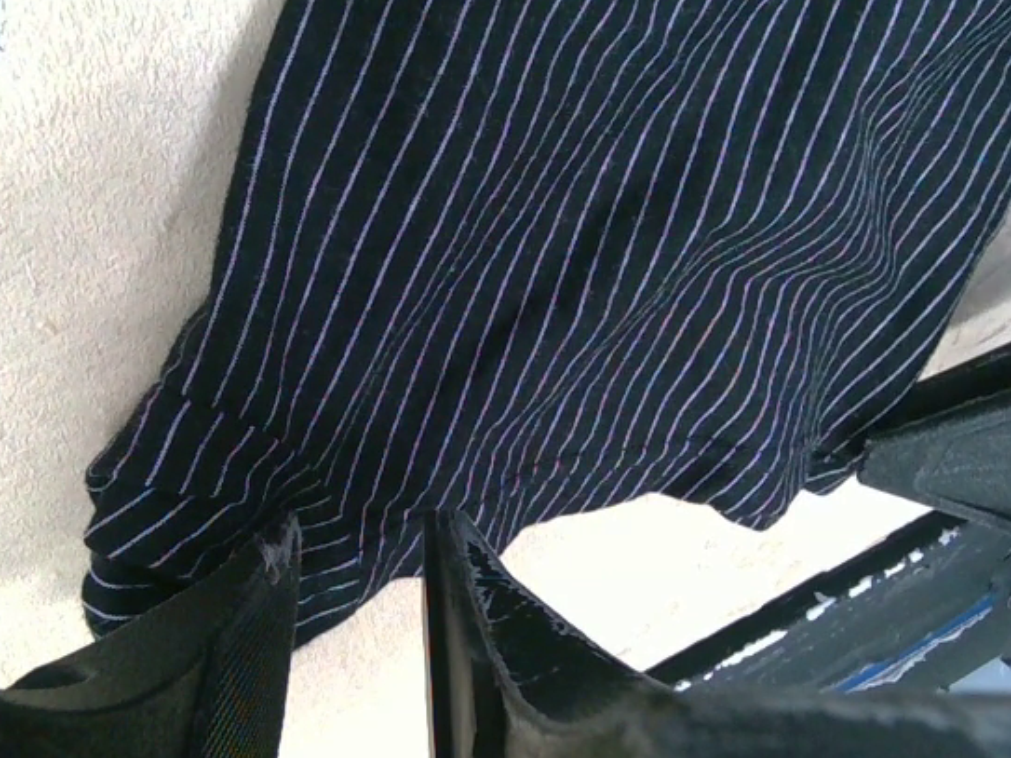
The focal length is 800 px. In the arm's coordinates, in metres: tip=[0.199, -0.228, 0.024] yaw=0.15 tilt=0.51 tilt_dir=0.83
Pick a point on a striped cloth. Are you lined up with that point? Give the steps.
Striped cloth: at (635, 161)
Spot straight below the gripper: (358, 497)
Error right in the picture ≈ 0.055 m
Error up in the picture ≈ 0.061 m
Picture right, in the arm's axes = (cos(yaw), sin(yaw)) = (cos(0.15), sin(0.15)) = (0.989, 0.149)
Picture up, in the arm's axes = (-sin(yaw), cos(yaw)) = (-0.149, 0.989)
Move = error right * picture right + error up * picture up = 0.055 * (0.989, 0.149) + 0.061 * (-0.149, 0.989) = (0.045, 0.069) m
New position = tip + move = (0.199, -0.228) + (0.045, 0.069) = (0.244, -0.159) m
Distance to move = sqrt(0.045^2 + 0.069^2) = 0.082 m
Lined up (within 0.02 m)? 0.082 >= 0.02, so no
